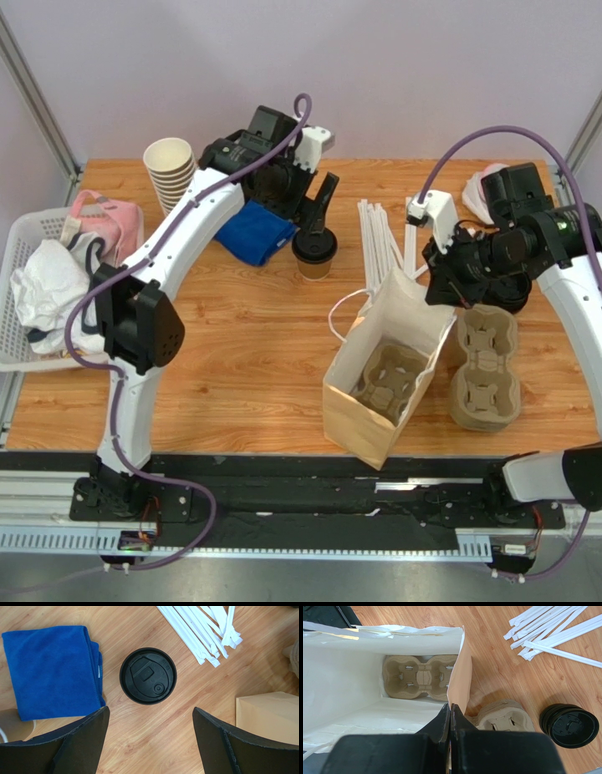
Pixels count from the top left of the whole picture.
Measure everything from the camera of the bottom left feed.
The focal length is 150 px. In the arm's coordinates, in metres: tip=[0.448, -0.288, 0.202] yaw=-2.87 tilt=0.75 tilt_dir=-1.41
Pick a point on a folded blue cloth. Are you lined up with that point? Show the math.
Folded blue cloth: pixel (49, 669)
Spot straight below the gripper: (145, 697)
Error right in the image ≈ -0.173 m
Error up in the image ≈ 0.041 m
Image right, in the arm's axes = (cos(yaw), sin(yaw)) = (cos(-2.87), sin(-2.87)) = (-0.963, -0.268)
Image up, in the arm's axes = (-sin(yaw), cos(yaw)) = (0.268, -0.963)
Move = error right · image right + error up · image up = -0.173 · (-0.963, -0.268) + 0.041 · (0.268, -0.963) = (0.178, 0.007) m
New position = tip + move = (0.448, -0.288) + (0.178, 0.007) = (0.626, -0.281) m
Length of the move = √(0.178² + 0.007²) = 0.178 m
Lined up (within 0.02 m)? 0.178 ≥ 0.02, so no
